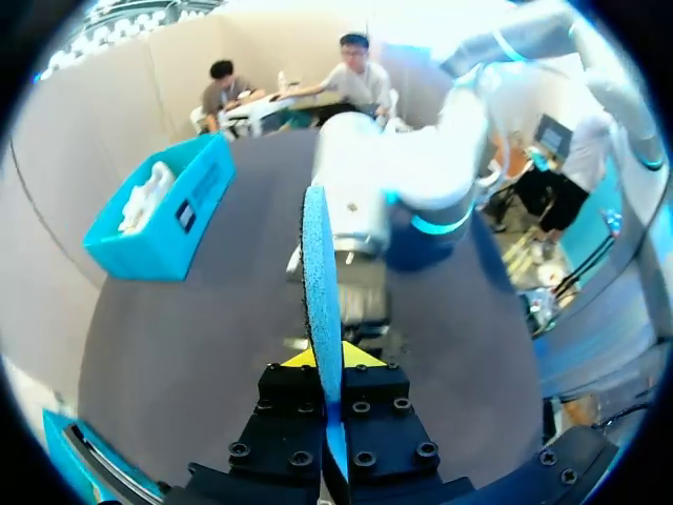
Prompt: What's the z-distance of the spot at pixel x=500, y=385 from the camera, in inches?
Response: 9.0 inches

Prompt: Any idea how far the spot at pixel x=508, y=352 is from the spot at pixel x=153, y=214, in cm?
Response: 62.5 centimetres

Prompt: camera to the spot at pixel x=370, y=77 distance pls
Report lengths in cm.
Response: 114.8 centimetres

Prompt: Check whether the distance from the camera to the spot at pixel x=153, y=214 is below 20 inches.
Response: yes

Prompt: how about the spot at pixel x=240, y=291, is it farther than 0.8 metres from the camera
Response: no

